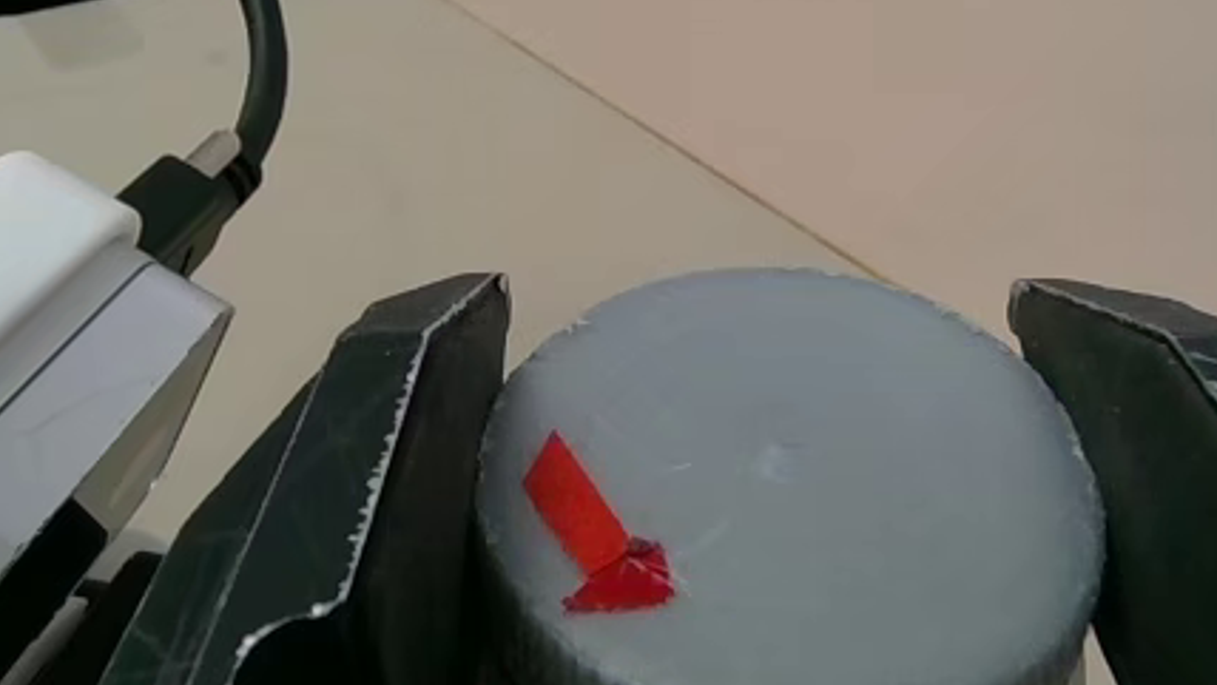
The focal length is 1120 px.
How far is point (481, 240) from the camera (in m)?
0.380
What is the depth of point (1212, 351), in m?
0.073
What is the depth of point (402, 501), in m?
0.064
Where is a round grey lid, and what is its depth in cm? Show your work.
Location: (857, 481)
Edges: (484, 541), (1101, 541)
Span in pixels = 1101 - 484 = 617 px
Physical span ~ 4.2 cm
Distance from the camera = focal length * physical span / span in pixels = 1120 * 4.2 / 617 = 7.6 cm
